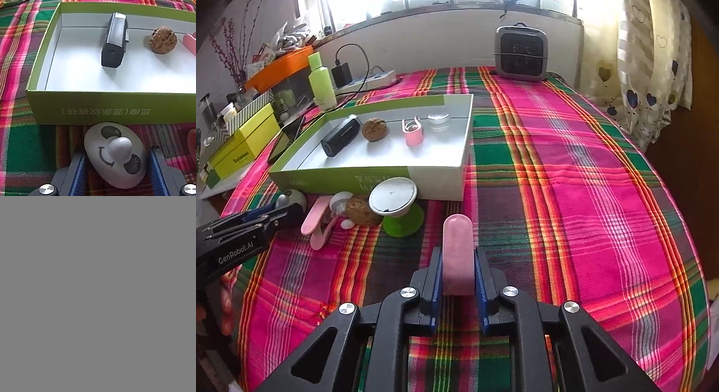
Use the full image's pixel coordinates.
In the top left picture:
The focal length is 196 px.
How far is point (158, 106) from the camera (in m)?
0.128
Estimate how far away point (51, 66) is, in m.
0.176
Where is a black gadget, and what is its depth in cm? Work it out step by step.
Pixel: (115, 40)
Edges: (105, 38), (126, 43)
Size in pixels = √((126 − 105)² + (43 − 38)²) = 22 px
Actual size ≈ 2.0 cm
Distance = focal length × actual size ÷ size in pixels = 196 × 2.0 ÷ 22 = 17.8 cm
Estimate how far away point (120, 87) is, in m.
0.168
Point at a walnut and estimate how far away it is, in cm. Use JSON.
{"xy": [163, 39], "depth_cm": 19.1}
